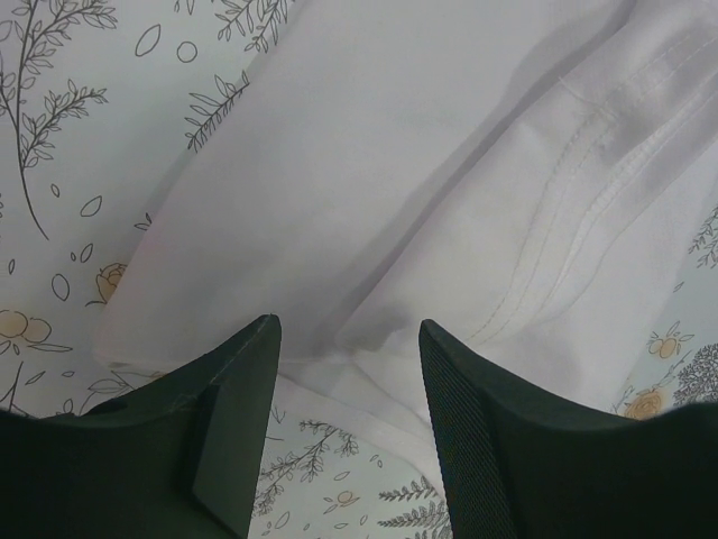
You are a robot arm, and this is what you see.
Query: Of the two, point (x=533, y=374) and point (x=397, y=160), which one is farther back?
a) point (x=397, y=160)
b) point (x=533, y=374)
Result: b) point (x=533, y=374)
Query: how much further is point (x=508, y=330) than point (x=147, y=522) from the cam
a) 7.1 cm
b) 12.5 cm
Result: b) 12.5 cm
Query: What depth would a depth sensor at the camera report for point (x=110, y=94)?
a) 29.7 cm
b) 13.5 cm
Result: b) 13.5 cm
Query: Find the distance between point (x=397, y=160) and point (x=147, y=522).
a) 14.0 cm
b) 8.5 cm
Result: a) 14.0 cm
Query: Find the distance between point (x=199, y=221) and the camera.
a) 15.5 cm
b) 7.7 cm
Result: a) 15.5 cm
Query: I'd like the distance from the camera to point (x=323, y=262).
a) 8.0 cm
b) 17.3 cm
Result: b) 17.3 cm
